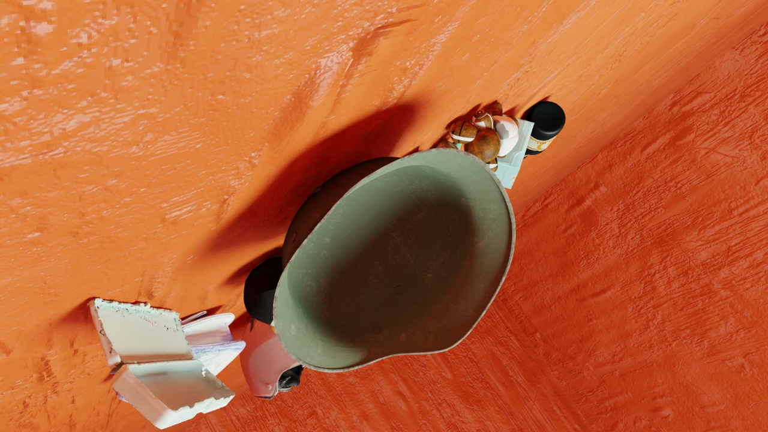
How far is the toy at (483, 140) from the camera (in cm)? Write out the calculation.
Endpoints: (499, 102), (459, 149)
Real size ≈ 8.1 cm
Size in pixels = √((499 - 459)² + (149 - 102)²) = 62 px
Focal length ≈ 550 px
Distance from the camera = focal length · real size / size in pixels = 550 · 8.1 / 62 = 71.9 cm
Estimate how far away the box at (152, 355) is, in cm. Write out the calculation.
Endpoints: (98, 298), (184, 421)
Real size ≈ 15.6 cm
Size in pixels = √((184 - 98)² + (421 - 298)²) = 150 px
Distance from the camera = focal length · real size / size in pixels = 550 · 15.6 / 150 = 57.2 cm
